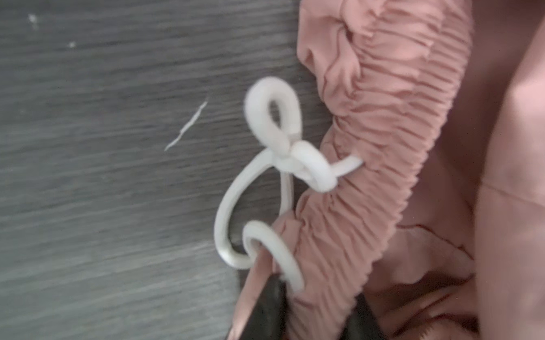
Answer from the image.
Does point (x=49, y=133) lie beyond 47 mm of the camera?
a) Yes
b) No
a)
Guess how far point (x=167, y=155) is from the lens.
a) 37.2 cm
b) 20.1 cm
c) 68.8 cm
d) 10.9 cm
d)
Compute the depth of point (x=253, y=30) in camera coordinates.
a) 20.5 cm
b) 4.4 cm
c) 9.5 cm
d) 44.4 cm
c)
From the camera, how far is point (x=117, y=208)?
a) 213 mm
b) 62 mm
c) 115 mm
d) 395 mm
c)
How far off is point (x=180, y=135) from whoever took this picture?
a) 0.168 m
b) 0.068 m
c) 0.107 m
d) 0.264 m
c)
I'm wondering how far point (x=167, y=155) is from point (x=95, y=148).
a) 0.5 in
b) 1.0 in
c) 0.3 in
b)
